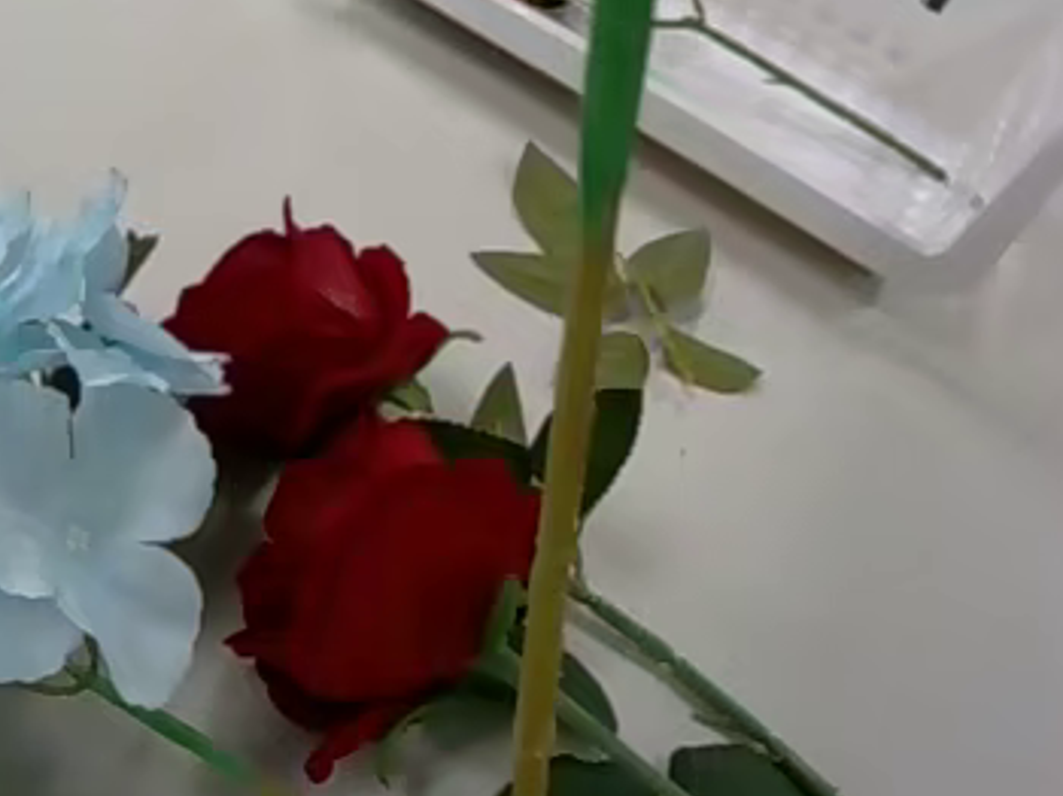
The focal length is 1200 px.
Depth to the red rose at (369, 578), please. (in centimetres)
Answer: about 27.4 cm
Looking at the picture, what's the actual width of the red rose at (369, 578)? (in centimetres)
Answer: about 7.8 cm
